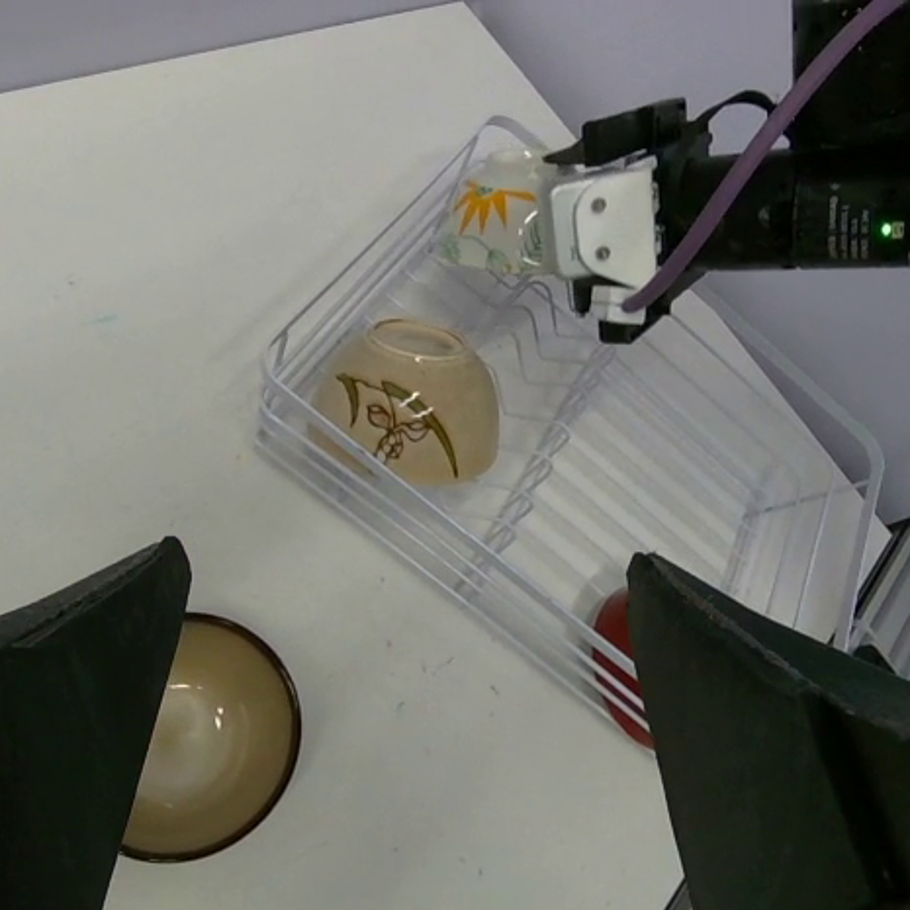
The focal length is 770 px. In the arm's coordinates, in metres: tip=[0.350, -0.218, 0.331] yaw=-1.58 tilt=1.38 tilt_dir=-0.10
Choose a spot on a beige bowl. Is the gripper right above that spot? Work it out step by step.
Beige bowl: pixel (224, 754)
Spot straight below the gripper: (175, 754)
Gap right in the picture ~ 0.024 m
Gap up in the picture ~ 0.001 m
Picture right, in the arm's axes = (cos(yaw), sin(yaw)) = (cos(-1.58), sin(-1.58)) = (-0.009, -1.000)
Picture up, in the arm's axes = (-sin(yaw), cos(yaw)) = (1.000, -0.009)
Move = gap right * picture right + gap up * picture up = 0.024 * (-0.009, -1.000) + 0.001 * (1.000, -0.009) = (0.001, -0.024) m
New position = tip + move = (0.350, -0.218) + (0.001, -0.024) = (0.351, -0.242) m
Distance to move = sqrt(0.001**2 + (-0.024)**2) = 0.024 m
Lined up (within 0.02 m)? 0.024 >= 0.02, so no
